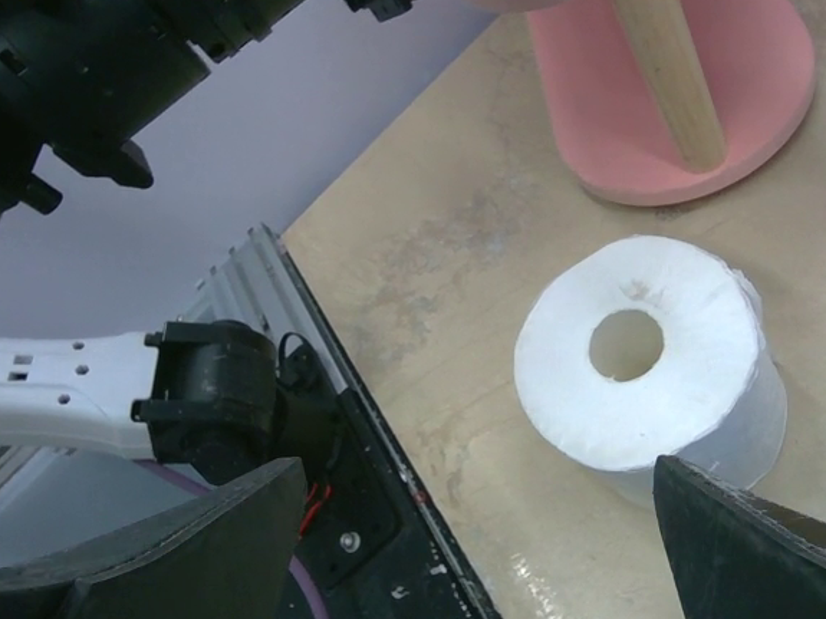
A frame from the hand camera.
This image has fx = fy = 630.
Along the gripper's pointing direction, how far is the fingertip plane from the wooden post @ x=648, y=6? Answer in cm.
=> 24.7 cm in the pointing direction.
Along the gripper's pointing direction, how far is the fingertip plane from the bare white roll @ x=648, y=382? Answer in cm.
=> 9.2 cm in the pointing direction.
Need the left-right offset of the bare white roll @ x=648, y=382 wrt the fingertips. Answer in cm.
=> Estimate: 7.4 cm right.
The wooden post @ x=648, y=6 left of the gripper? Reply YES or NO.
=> NO.
